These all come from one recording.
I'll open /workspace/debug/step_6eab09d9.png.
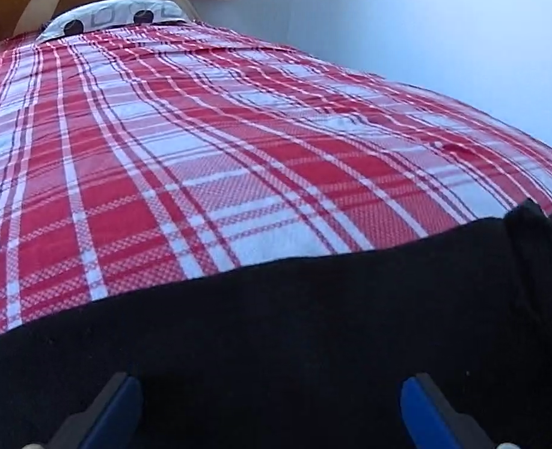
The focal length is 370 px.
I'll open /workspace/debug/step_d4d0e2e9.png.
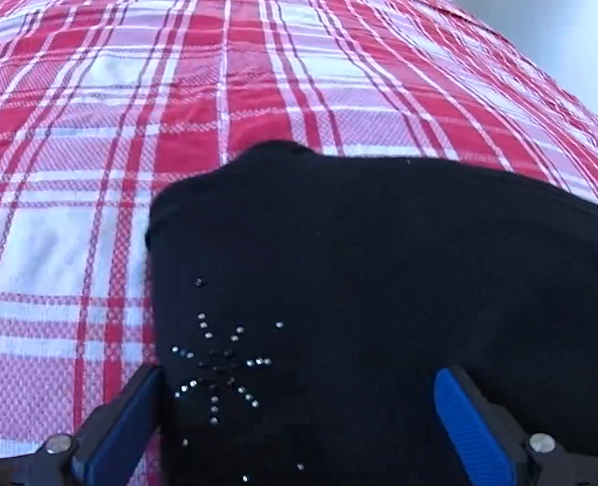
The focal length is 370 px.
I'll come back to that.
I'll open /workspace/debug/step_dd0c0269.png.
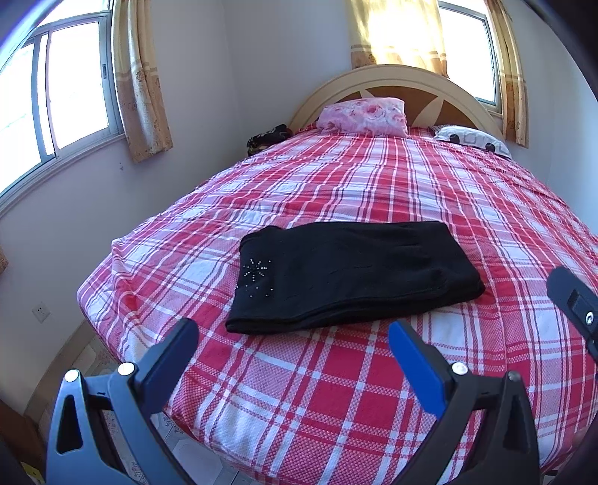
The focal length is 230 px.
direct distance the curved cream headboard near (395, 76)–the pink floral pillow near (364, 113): 60 cm
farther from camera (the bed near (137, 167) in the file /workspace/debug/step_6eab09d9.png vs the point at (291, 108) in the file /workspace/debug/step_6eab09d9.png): the point at (291, 108) in the file /workspace/debug/step_6eab09d9.png
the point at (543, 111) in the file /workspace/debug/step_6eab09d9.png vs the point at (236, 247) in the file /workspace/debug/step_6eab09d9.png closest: the point at (236, 247) in the file /workspace/debug/step_6eab09d9.png
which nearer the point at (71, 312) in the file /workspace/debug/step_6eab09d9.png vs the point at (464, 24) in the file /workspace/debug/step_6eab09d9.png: the point at (71, 312) in the file /workspace/debug/step_6eab09d9.png
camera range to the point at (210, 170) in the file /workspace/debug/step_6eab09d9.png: 25 cm
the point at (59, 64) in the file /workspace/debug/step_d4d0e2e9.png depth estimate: 20 cm
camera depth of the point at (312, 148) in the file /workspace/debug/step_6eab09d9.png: 30 cm
